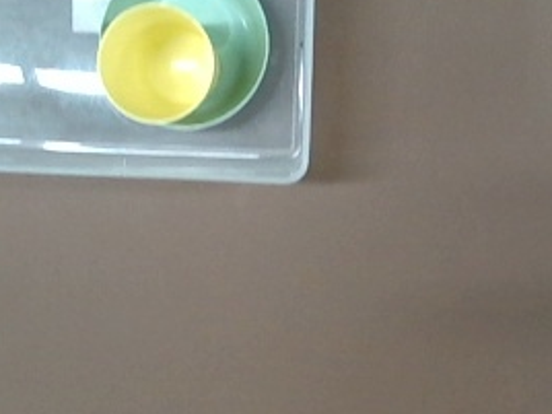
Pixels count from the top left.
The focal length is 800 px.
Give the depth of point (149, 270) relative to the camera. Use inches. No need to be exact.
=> 25 in
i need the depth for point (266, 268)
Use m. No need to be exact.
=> 0.63 m
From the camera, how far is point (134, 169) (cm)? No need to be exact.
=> 53 cm
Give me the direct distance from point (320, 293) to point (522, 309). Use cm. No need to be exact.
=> 16 cm
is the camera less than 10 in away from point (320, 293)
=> Nope
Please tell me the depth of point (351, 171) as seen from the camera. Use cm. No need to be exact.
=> 61 cm
